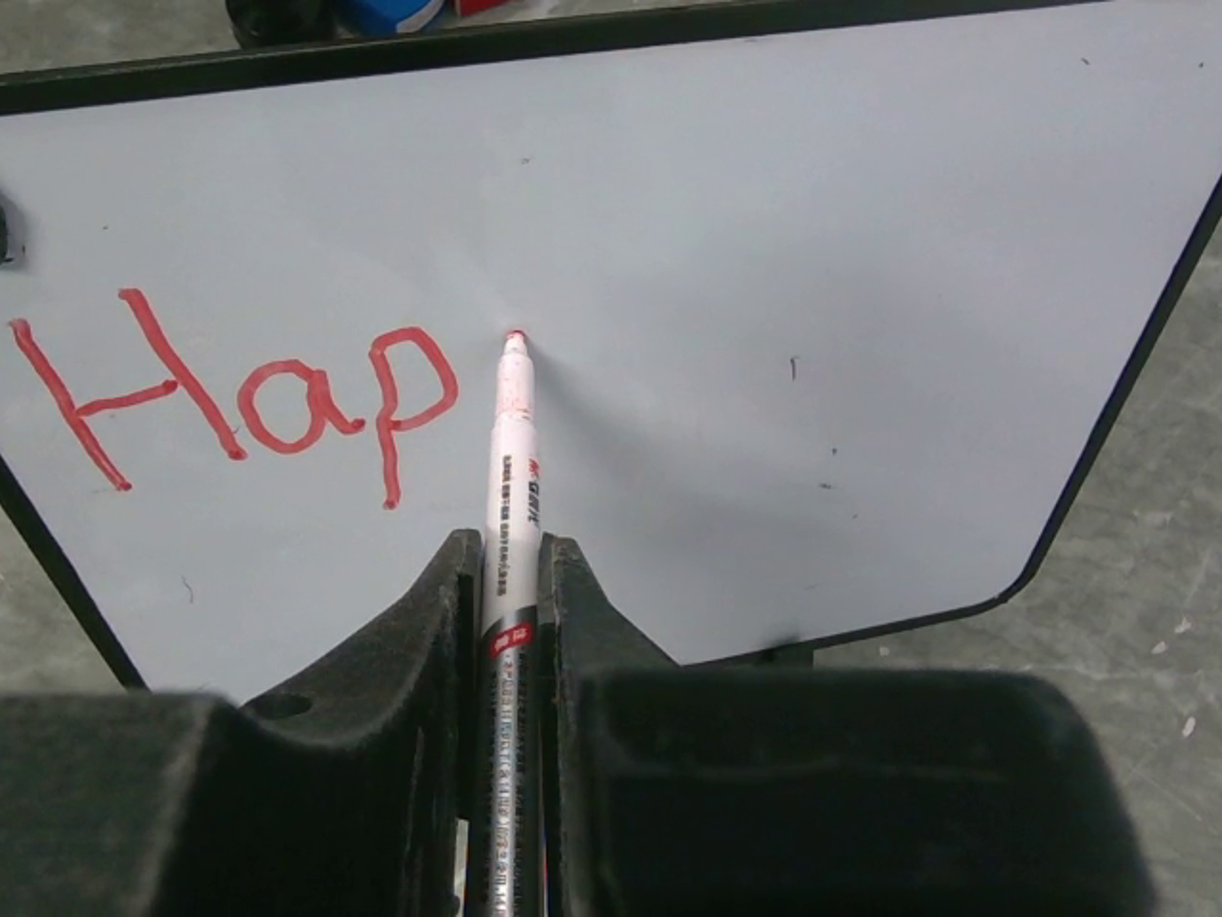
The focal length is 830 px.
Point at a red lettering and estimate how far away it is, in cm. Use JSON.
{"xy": [319, 400], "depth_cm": 19.2}
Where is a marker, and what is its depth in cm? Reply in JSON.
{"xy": [505, 851], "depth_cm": 9.8}
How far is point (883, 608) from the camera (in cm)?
28.8
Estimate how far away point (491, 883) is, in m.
0.096
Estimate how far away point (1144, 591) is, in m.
0.338
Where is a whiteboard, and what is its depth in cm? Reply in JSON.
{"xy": [820, 237], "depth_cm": 18.9}
